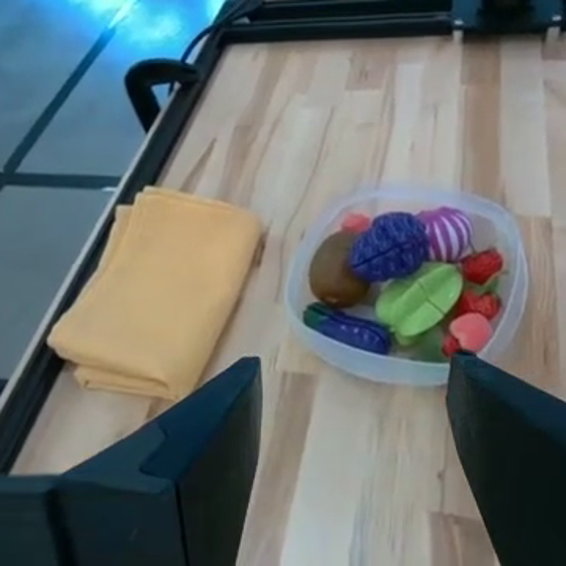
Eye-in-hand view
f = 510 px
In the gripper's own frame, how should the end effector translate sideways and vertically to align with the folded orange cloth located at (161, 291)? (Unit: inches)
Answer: 5.3 inches to the left and 3.8 inches down
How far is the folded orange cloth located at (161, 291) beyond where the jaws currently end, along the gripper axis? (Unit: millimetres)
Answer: 313 millimetres
